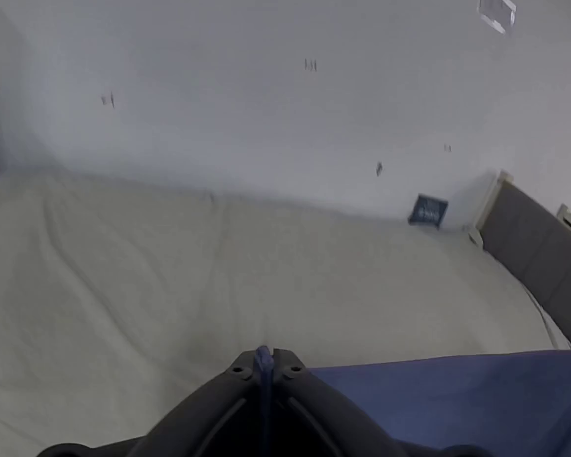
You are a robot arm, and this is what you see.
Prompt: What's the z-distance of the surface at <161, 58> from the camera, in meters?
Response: approximately 0.712 meters

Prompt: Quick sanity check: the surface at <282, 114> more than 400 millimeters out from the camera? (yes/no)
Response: yes

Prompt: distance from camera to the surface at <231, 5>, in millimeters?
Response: approximately 656 millimeters

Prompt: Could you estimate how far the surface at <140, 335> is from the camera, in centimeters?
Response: approximately 40.7 centimeters

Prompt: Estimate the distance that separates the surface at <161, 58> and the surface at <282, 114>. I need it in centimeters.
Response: approximately 42.9 centimeters

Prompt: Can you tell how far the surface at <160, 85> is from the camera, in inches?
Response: approximately 29.8 inches

